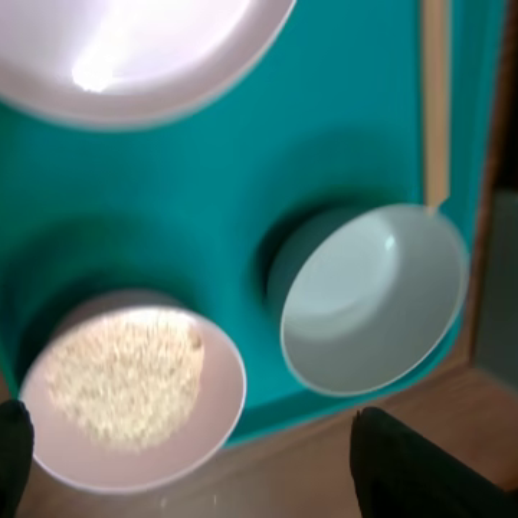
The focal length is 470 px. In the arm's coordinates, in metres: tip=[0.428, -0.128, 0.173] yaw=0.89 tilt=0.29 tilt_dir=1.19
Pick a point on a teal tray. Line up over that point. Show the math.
Teal tray: at (88, 213)
Spot straight below the gripper: (102, 210)
Error right in the image ≈ -0.007 m
Error up in the image ≈ -0.002 m
Image right, in the arm's axes = (cos(yaw), sin(yaw)) = (cos(0.89), sin(0.89)) = (0.629, 0.777)
Image up, in the arm's axes = (-sin(yaw), cos(yaw)) = (-0.777, 0.629)
Move = error right × image right + error up × image up = -0.007 × (0.629, 0.777) + (-0.002) × (-0.777, 0.629) = (-0.003, -0.007) m
Goal = tip + move = (0.428, -0.128) + (-0.003, -0.007) = (0.425, -0.135) m
Length of the move = √((-0.003)² + (-0.007)²) = 0.008 m
Lined up already (within 0.02 m)? 0.008 < 0.02, so yes
